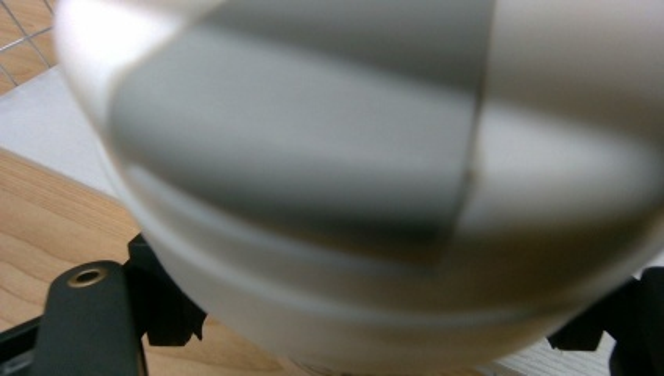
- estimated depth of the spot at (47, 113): 218 mm.
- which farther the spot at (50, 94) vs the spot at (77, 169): The spot at (50, 94).
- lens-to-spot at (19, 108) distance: 222 mm.
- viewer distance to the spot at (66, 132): 205 mm.
